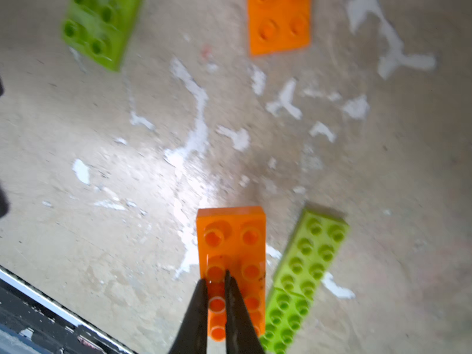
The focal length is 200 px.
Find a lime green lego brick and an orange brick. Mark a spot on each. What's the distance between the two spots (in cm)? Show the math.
Lime green lego brick: at (98, 22), depth ≈ 10.8 cm
Orange brick: at (279, 19), depth ≈ 10.4 cm
Offset across the image ≈ 9.7 cm
Depth offset = 10.8 − 10.4 = 0.4 cm
Total distance = √(offset across the image² + depth offset²) = √(9.7² + 0.4²) = 9.7 cm
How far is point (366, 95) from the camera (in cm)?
12.1
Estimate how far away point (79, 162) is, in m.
0.15
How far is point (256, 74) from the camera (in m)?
0.12
